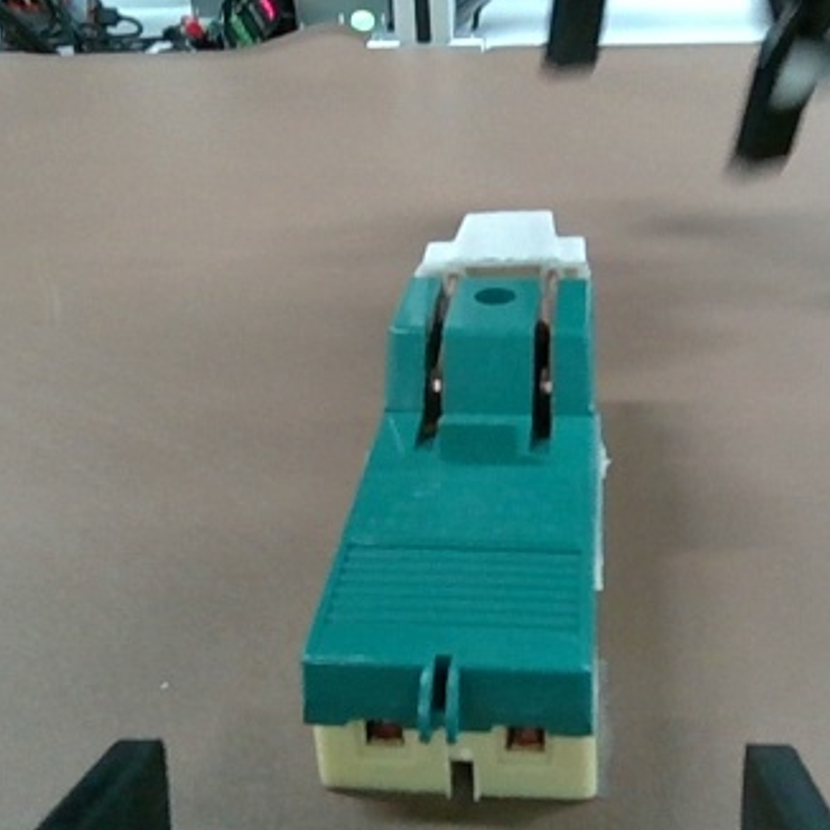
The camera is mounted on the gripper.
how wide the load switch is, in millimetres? ~44 millimeters
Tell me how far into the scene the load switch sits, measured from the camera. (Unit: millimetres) ~164 millimeters
